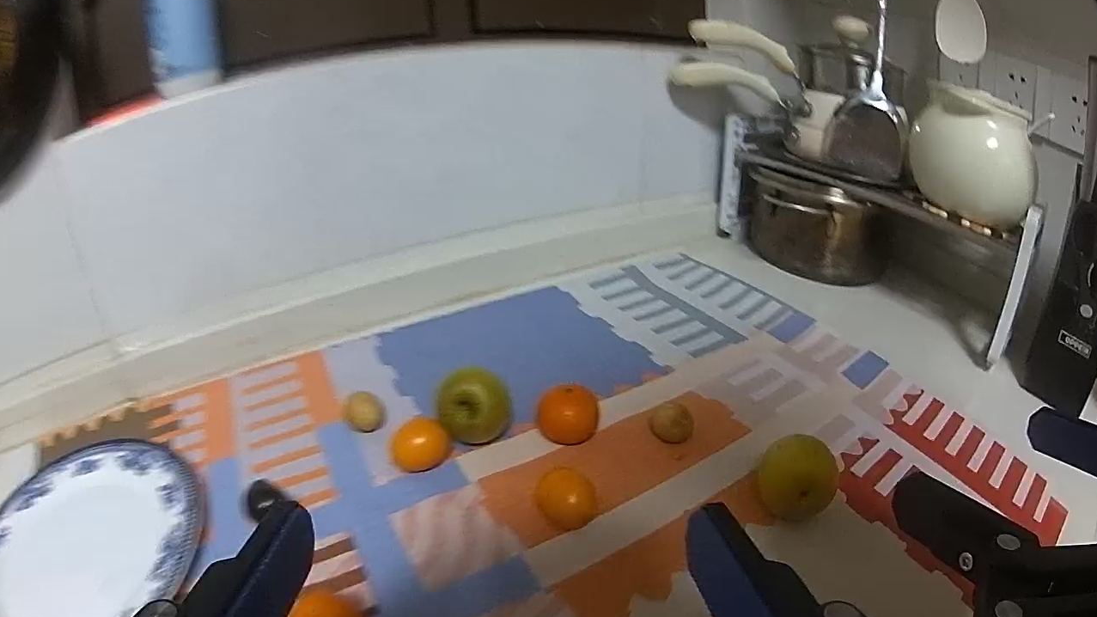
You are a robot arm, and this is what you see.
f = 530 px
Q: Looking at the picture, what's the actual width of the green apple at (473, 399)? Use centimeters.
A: 4.6 centimeters
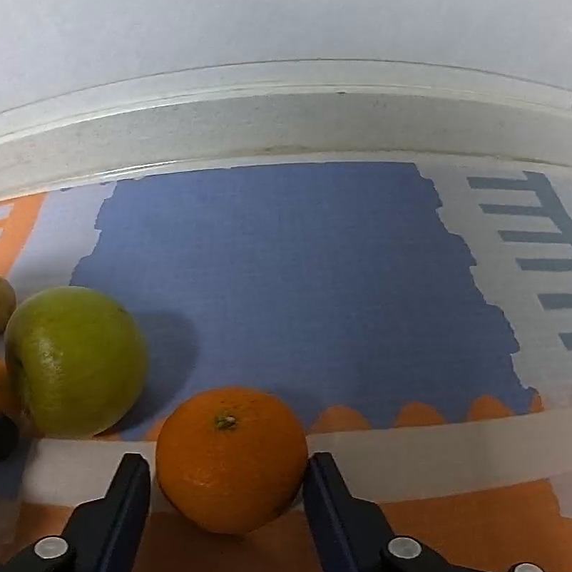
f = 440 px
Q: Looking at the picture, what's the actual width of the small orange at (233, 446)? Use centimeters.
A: 3.9 centimeters
